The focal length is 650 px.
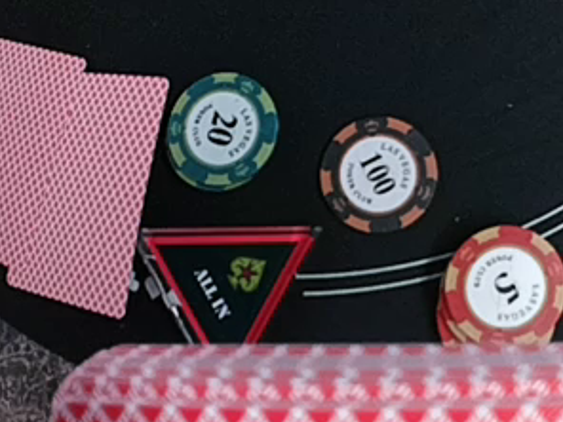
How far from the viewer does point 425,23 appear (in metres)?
0.22

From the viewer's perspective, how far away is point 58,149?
0.814 ft

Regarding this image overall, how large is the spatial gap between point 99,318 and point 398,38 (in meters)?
0.15

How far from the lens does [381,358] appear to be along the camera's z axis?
0.06 m

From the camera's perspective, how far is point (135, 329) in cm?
23.9

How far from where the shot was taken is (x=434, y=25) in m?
0.22

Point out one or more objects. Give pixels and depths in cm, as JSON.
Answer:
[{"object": "black chip", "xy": [379, 173], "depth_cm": 21.9}, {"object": "green chip", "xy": [223, 130], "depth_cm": 22.5}]

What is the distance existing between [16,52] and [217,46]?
9.2 cm

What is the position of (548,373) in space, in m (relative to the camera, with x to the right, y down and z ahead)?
(0.023, 0.014, 0.051)

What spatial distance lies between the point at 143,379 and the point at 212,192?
0.585 ft

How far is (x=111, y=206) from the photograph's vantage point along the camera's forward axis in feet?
0.77

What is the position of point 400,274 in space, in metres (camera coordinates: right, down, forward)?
(0.040, 0.022, 0.219)

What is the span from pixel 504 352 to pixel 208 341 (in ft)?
0.59

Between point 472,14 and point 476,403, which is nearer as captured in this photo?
point 476,403

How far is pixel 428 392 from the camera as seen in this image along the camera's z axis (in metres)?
0.05

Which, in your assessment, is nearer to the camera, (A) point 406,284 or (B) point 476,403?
(B) point 476,403

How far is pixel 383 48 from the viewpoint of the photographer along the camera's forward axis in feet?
0.74

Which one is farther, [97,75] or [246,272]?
[97,75]
